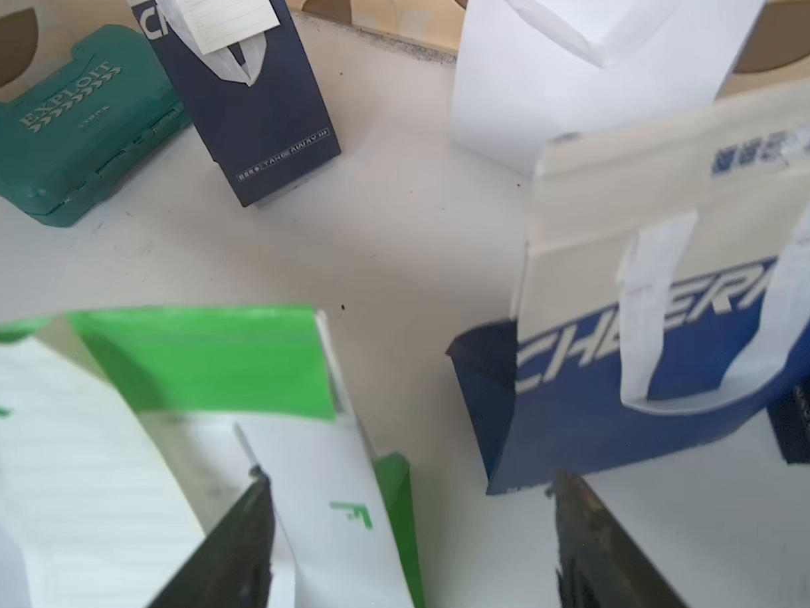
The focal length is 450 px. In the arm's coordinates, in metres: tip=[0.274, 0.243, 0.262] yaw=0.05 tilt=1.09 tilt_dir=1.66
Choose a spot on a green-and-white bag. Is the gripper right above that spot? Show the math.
Green-and-white bag: pixel (201, 358)
Where the gripper would land: (439, 571)
Offset right in the image ~ -0.060 m
Offset up in the image ~ 0.037 m
Image right, in the arm's axes = (cos(yaw), sin(yaw)) = (cos(0.05), sin(0.05)) = (0.999, 0.050)
Image up, in the arm's axes = (-sin(yaw), cos(yaw)) = (-0.050, 0.999)
Move = offset right * image right + offset up * image up = -0.060 * (0.999, 0.050) + 0.037 * (-0.050, 0.999) = (-0.062, 0.034) m
New position = tip + move = (0.274, 0.243) + (-0.062, 0.034) = (0.212, 0.277) m
Length of the move = sqrt((-0.062)**2 + 0.034**2) = 0.071 m
Lined up (within 0.02 m)? 0.071 >= 0.02, so no
